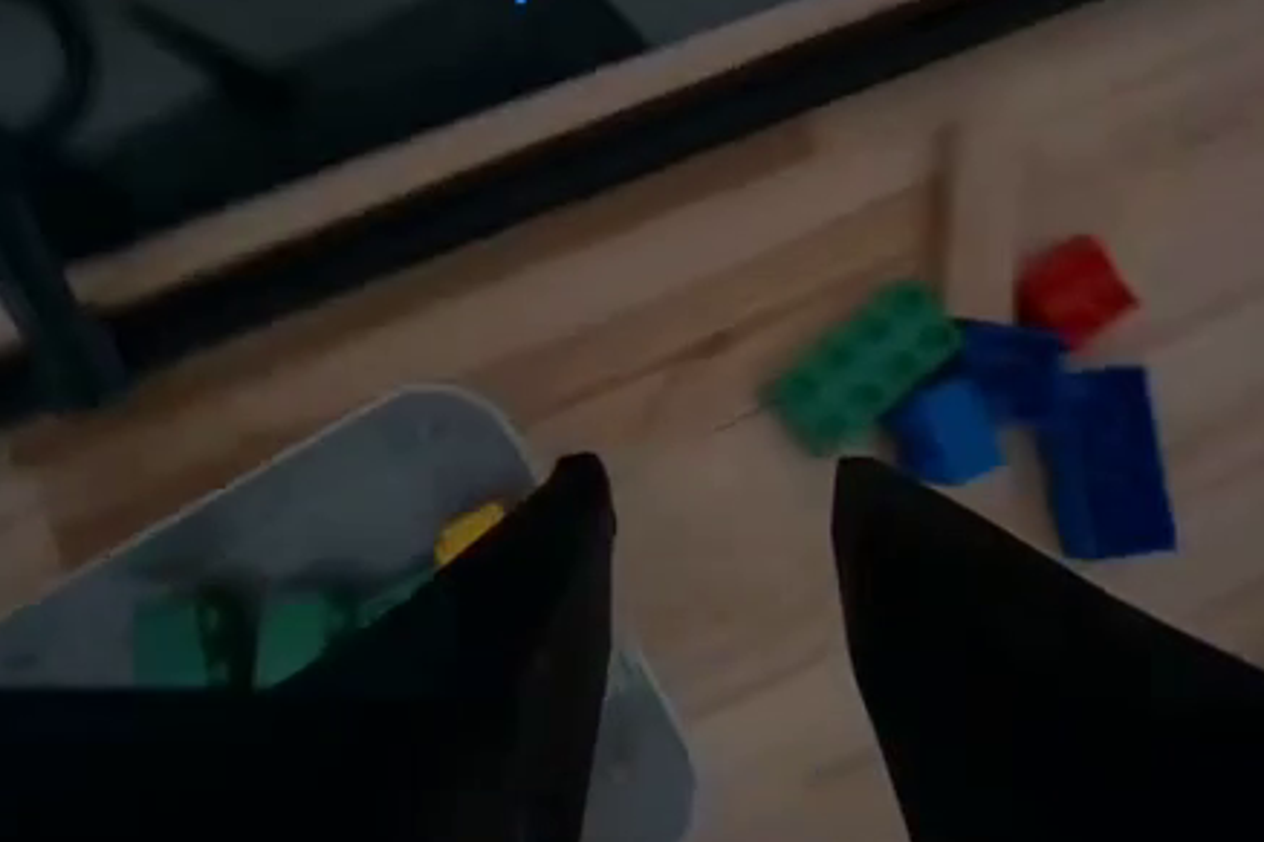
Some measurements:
Rotating the image by a half turn, which half holds the green brick seen at (863,366), right or left?
A. right B. left

B. left

If this photo were cropped to just its left half, would most of the green brick seen at (863,366) survive the crop?
A. yes B. no

B. no

